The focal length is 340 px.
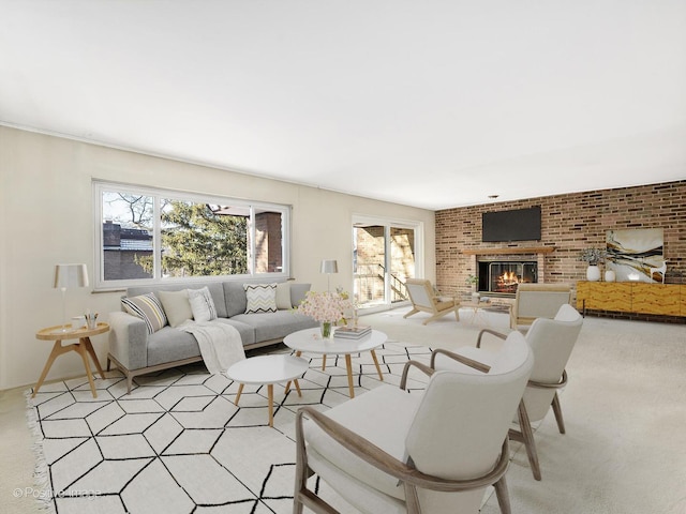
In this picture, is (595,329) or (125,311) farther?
(595,329)

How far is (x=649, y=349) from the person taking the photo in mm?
4422

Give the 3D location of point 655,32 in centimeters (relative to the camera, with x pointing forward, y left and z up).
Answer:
(206, -187, 134)

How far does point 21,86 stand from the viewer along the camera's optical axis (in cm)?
262

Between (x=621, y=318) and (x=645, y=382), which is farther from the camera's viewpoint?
(x=621, y=318)

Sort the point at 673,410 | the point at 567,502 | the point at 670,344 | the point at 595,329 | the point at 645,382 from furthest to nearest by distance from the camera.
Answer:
the point at 595,329 → the point at 670,344 → the point at 645,382 → the point at 673,410 → the point at 567,502

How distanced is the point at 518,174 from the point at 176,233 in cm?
516

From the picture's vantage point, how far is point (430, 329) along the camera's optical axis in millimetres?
5723

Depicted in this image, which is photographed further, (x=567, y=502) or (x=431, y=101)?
(x=431, y=101)

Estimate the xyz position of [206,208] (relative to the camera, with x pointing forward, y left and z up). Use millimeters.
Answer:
(4934, 1960, 700)

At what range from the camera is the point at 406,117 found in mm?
3244

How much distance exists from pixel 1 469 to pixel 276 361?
1.71 meters

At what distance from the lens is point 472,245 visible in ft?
28.3

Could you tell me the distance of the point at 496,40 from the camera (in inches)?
83.0

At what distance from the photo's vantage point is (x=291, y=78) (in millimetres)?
2537

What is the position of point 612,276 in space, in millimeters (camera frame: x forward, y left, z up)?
(6531, -5119, -377)

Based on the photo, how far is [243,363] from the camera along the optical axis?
287 centimetres

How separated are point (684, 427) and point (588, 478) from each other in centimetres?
118

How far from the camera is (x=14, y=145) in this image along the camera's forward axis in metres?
3.34

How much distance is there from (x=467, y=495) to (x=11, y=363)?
4190 millimetres

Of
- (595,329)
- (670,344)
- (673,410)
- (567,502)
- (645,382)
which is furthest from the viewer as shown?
(595,329)

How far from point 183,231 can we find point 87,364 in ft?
6.79

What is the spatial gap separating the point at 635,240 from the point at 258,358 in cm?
732
